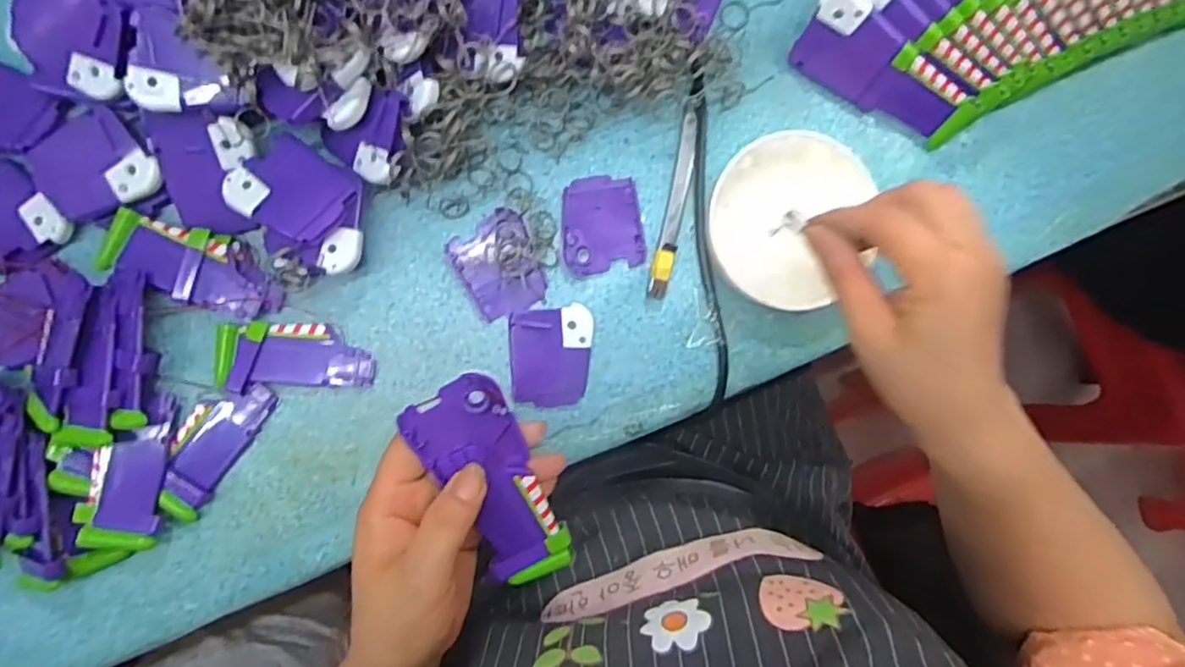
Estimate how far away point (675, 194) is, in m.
0.408
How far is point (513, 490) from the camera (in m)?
0.325
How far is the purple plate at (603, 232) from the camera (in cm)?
41.2
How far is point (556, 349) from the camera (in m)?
0.407
